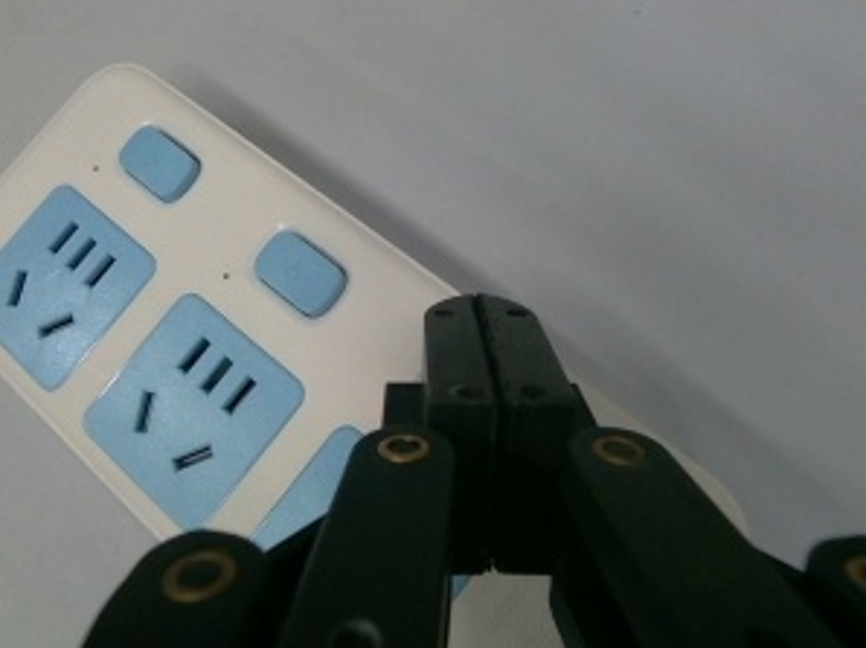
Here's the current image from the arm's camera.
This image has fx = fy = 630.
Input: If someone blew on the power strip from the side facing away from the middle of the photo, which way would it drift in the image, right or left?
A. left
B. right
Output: B
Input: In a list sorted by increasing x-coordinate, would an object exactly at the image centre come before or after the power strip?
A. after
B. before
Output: A
